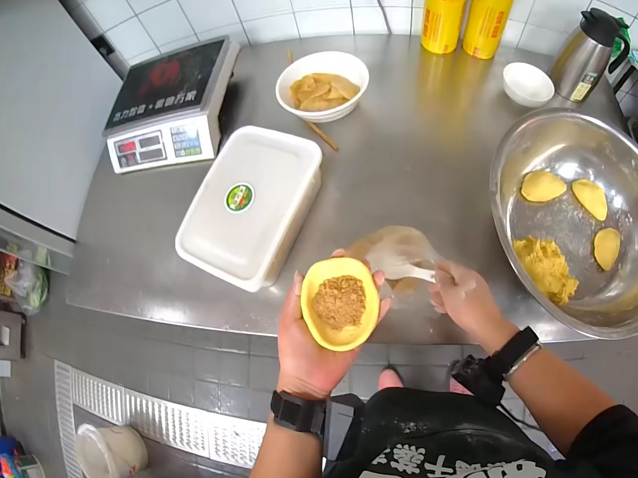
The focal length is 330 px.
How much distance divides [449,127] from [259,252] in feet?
1.83

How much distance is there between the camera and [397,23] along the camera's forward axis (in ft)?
2.28

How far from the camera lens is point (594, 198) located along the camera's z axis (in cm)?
47.1

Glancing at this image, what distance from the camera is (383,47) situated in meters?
0.76

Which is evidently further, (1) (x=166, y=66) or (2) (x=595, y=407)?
(1) (x=166, y=66)

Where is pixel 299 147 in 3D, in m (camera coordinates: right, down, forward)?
(-0.036, -0.155, 0.543)

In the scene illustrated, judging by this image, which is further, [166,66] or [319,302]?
[166,66]

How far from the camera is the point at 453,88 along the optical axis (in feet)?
2.39

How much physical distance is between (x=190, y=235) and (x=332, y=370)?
1.170ft

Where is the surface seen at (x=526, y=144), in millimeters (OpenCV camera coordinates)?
(358, -179, 478)

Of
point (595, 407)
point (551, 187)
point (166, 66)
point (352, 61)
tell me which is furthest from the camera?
point (166, 66)

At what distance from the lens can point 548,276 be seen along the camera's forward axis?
42.1 cm

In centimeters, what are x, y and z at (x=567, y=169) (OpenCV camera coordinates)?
(42.5, -13.6, 43.9)

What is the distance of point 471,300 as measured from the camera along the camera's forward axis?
344 mm

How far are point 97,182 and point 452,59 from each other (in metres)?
1.03

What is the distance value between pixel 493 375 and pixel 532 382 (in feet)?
0.16

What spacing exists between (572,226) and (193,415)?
1628 mm

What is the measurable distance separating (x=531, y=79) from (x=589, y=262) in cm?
42.2

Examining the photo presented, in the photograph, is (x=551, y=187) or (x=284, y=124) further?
(x=284, y=124)

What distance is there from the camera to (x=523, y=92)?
0.56 meters

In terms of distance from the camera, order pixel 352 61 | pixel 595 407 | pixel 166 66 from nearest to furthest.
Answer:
pixel 595 407 → pixel 352 61 → pixel 166 66

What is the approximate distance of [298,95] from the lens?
0.65 m

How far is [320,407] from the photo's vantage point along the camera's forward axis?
292 mm
